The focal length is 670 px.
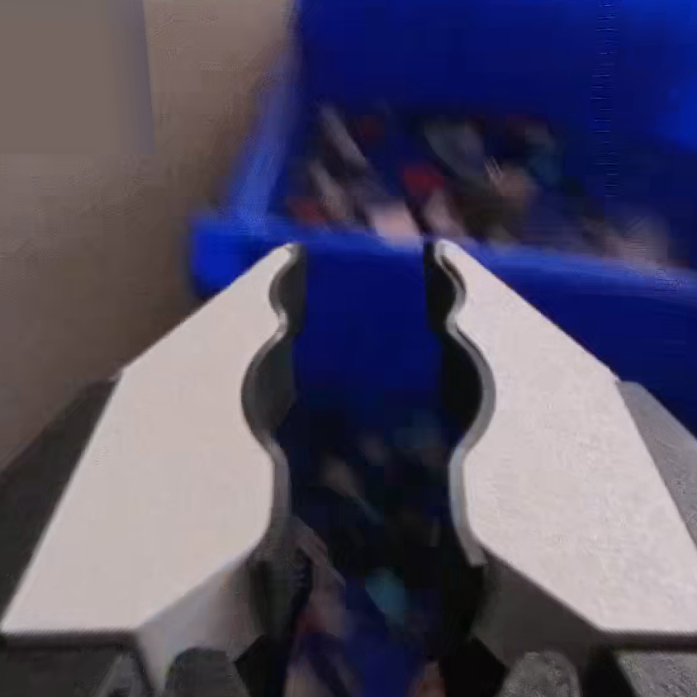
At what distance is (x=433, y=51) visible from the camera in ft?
1.306

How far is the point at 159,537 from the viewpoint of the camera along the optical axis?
0.244 ft

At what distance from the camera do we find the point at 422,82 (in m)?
0.417

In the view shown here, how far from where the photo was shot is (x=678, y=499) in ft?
0.256

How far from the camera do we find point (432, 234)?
1.249 feet

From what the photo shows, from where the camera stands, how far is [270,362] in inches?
4.07

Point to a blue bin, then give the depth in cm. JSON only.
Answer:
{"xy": [542, 50], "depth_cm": 38.3}

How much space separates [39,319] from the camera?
1.195ft

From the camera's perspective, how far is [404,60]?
406 millimetres
